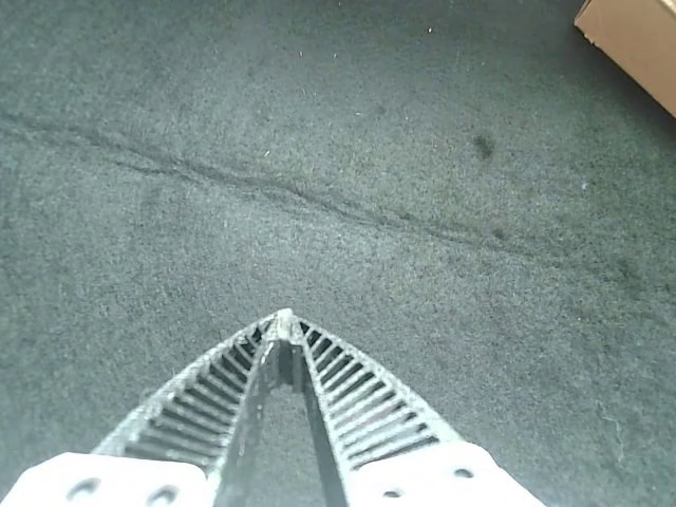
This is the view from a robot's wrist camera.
1. Tell me the distance from the viewpoint to the point at (661, 462).
A: 3.7 centimetres
B: 17.8 centimetres
C: 8.1 centimetres
D: 1.7 centimetres
B
2. What's the distance to the point at (590, 490) from the camera position?
A: 4.4 centimetres
B: 8.7 centimetres
C: 16.9 centimetres
D: 2.3 centimetres
C
3. Tell me if the point at (652, 80) is farther away than the point at (136, 433).
A: No
B: Yes
B
4. I want to know how far the point at (145, 475) is from the camera.
A: 13.4 centimetres
B: 4.1 centimetres
C: 7.4 centimetres
D: 2.3 centimetres
C
5. What's farther from the viewpoint: the point at (633, 64) or the point at (555, 486)?
A: the point at (633, 64)
B: the point at (555, 486)
A
6. how far apart the point at (136, 433) and the point at (652, 80)
A: 4.1 centimetres
B: 7.6 centimetres
C: 26.3 centimetres
D: 14.1 centimetres
C
7. What is the Euclidean distance between the point at (590, 490) and the point at (555, 486)?
1.4 centimetres
